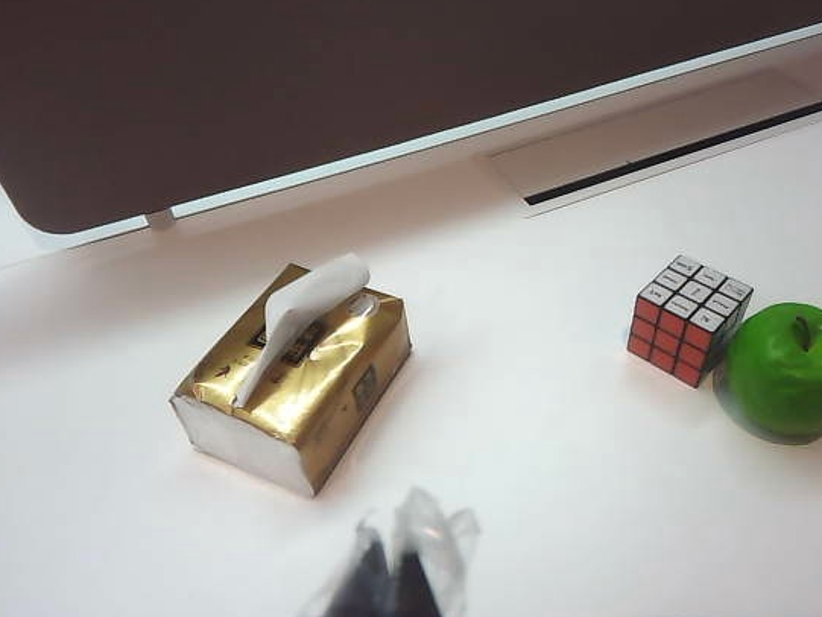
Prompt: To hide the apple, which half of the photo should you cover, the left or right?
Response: right

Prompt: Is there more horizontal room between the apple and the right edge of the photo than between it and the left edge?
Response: no

